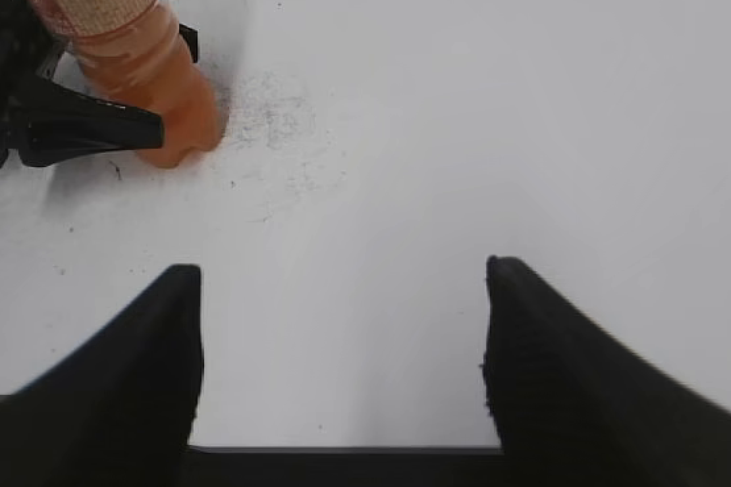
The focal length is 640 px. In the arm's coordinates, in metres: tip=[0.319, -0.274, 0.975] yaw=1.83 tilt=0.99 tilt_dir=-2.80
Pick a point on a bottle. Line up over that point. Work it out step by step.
Bottle: pixel (112, 17)
Where the gripper would land: (393, 470)
Offset right in the image: about -0.112 m
Offset up in the image: about 0.174 m
Image right, in the arm's axes = (cos(yaw), sin(yaw)) = (cos(1.83), sin(1.83)) = (-0.256, 0.967)
Image up, in the arm's axes = (-sin(yaw), cos(yaw)) = (-0.967, -0.256)
Move = offset right * image right + offset up * image up = -0.112 * (-0.256, 0.967) + 0.174 * (-0.967, -0.256) = (-0.140, -0.153) m
New position = tip + move = (0.319, -0.274) + (-0.140, -0.153) = (0.179, -0.427) m
Length of the move = sqrt((-0.140)^2 + (-0.153)^2) = 0.207 m
Lined up already (within 0.02 m)? 0.207 >= 0.02, so no
